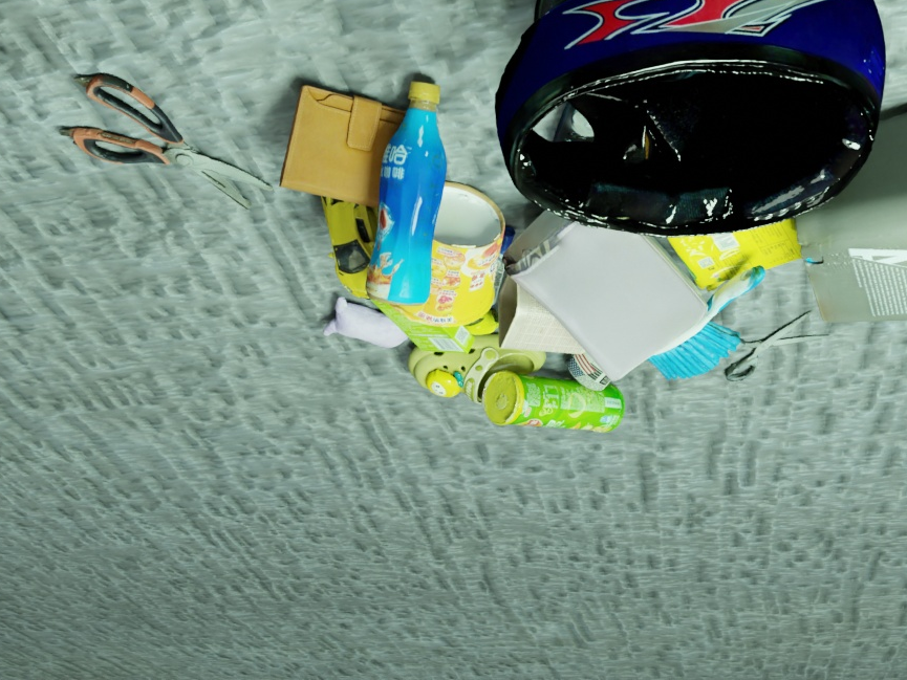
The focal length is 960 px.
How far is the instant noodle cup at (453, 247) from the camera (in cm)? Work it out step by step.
Opposite edges: (482, 192), (423, 323)
Actual size across the line of sight ~ 16.0 cm
Size in the image = sqrt((482 - 423)**2 + (323 - 192)**2) = 144 px
Distance = focal length * actual size / size in the image = 960 * 16.0 / 144 = 106.7 cm
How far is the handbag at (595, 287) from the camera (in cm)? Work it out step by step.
Opposite edges: (539, 215), (671, 347)
Actual size across the line of sight ~ 20.8 cm
Size in the image = sqrt((671 - 539)**2 + (347 - 215)**2) = 187 px
Distance = focal length * actual size / size in the image = 960 * 20.8 / 187 = 106.8 cm
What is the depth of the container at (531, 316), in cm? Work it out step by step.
Opposite edges: (503, 281), (583, 352)
Actual size across the line of sight ~ 13.2 cm
Size in the image = sqrt((583 - 503)**2 + (352 - 281)**2) = 107 px
Distance = focal length * actual size / size in the image = 960 * 13.2 / 107 = 118.4 cm
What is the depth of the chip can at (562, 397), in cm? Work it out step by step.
Opposite edges: (482, 396), (624, 406)
Actual size across the line of sight ~ 19.6 cm
Size in the image = sqrt((624 - 482)**2 + (406 - 396)**2) = 142 px
Distance = focal length * actual size / size in the image = 960 * 19.6 / 142 = 132.5 cm
